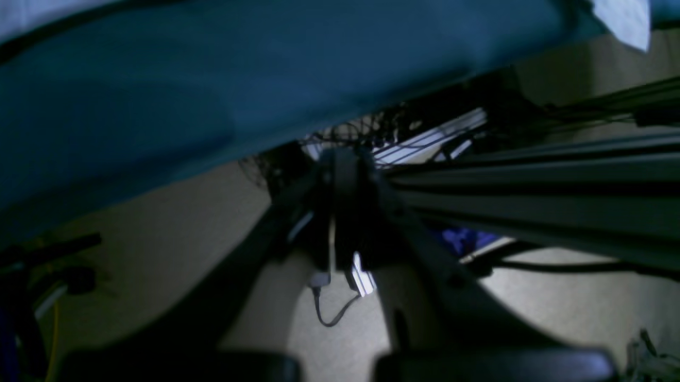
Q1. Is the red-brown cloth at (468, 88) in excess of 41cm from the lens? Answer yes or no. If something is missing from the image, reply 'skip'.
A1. skip

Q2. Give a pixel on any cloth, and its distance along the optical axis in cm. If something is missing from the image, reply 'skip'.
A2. (212, 79), 17.5cm

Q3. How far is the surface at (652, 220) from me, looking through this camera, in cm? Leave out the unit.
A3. 14.8

